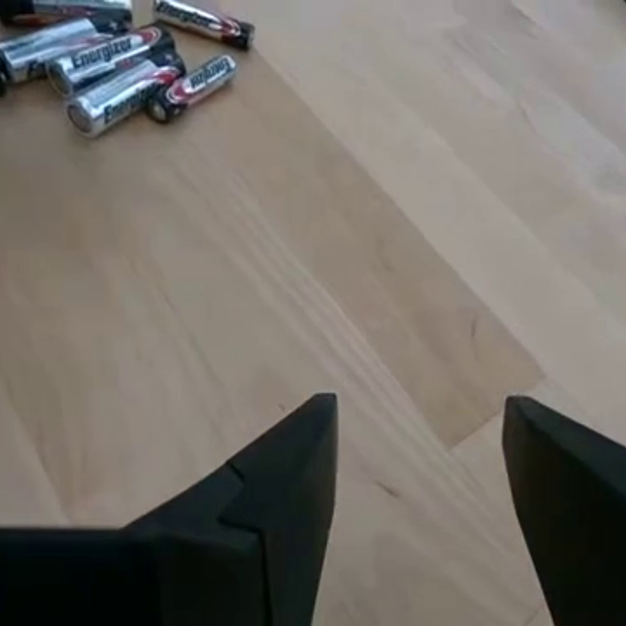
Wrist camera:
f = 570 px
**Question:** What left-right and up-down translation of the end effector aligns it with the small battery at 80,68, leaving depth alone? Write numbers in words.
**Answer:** Left twelve centimetres, up seven centimetres

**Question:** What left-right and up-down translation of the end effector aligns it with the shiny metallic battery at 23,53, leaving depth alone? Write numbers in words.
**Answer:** Left fourteen centimetres, up seven centimetres

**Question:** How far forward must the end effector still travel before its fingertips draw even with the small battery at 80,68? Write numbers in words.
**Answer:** Thirteen centimetres

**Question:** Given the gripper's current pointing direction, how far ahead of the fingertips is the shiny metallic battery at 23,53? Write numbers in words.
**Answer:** Twelve centimetres

